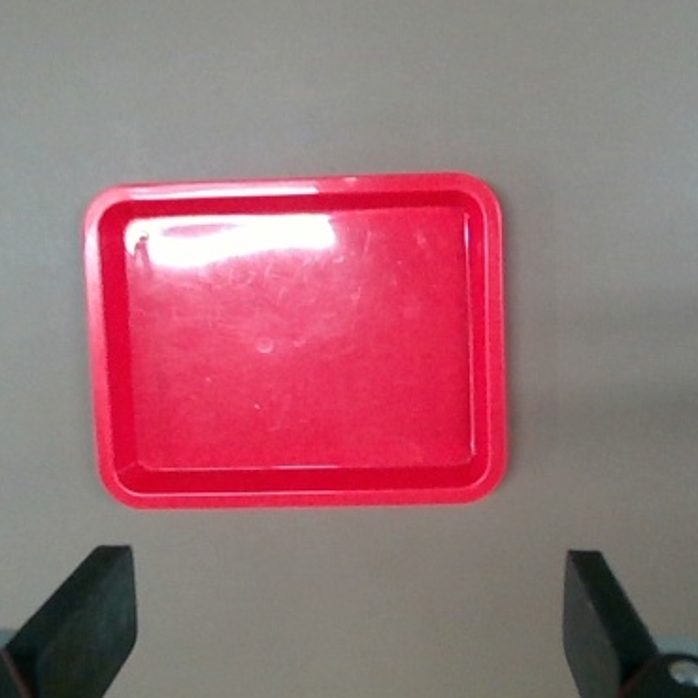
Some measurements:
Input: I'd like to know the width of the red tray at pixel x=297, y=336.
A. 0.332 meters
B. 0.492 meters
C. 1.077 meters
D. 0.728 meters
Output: A
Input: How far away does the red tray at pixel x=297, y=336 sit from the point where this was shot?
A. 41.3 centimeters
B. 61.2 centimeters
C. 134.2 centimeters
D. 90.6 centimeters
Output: B
